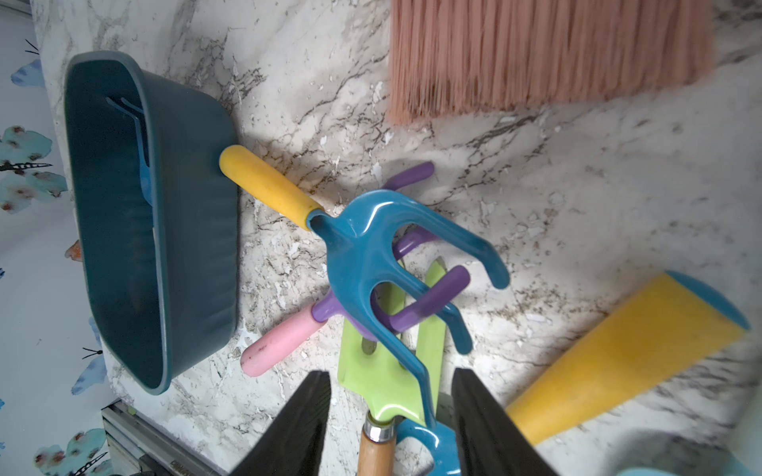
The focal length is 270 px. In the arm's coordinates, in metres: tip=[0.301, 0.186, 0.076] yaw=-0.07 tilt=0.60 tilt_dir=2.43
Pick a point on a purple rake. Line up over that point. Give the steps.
Purple rake: at (428, 300)
Spot straight below the gripper: (438, 320)
Gap right in the image ≈ 0.007 m, ignoring height (the point only appears left of the landing spot because of the viewpoint)
Gap up in the image ≈ 0.024 m
Image right, in the arm's axes = (cos(yaw), sin(yaw)) = (cos(-0.07), sin(-0.07)) = (0.998, -0.070)
Image up, in the arm's axes = (-sin(yaw), cos(yaw)) = (0.070, 0.998)
Move = gap right * image right + gap up * image up = 0.007 * (0.998, -0.070) + 0.024 * (0.070, 0.998) = (0.009, 0.023) m
Target = tip + move = (0.301, 0.186) + (0.009, 0.023) = (0.310, 0.209) m
Length of the move = sqrt(0.009^2 + 0.023^2) = 0.025 m
Lined up before moving (within 0.02 m)? 0.025 >= 0.02, so no
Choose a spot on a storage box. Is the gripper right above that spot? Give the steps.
Storage box: at (198, 231)
Spot straight below the gripper: (438, 320)
Gap right in the image ≈ -0.175 m
Gap up in the image ≈ 0.041 m
Image right, in the arm's axes = (cos(yaw), sin(yaw)) = (cos(-0.07), sin(-0.07)) = (0.998, -0.070)
Image up, in the arm's axes = (-sin(yaw), cos(yaw)) = (0.070, 0.998)
Move = gap right * image right + gap up * image up = -0.175 * (0.998, -0.070) + 0.041 * (0.070, 0.998) = (-0.172, 0.053) m
Target = tip + move = (0.301, 0.186) + (-0.172, 0.053) = (0.129, 0.239) m
Length of the move = sqrt((-0.172)^2 + 0.053^2) = 0.180 m
Lined up (within 0.02 m)? 0.180 >= 0.02, so no
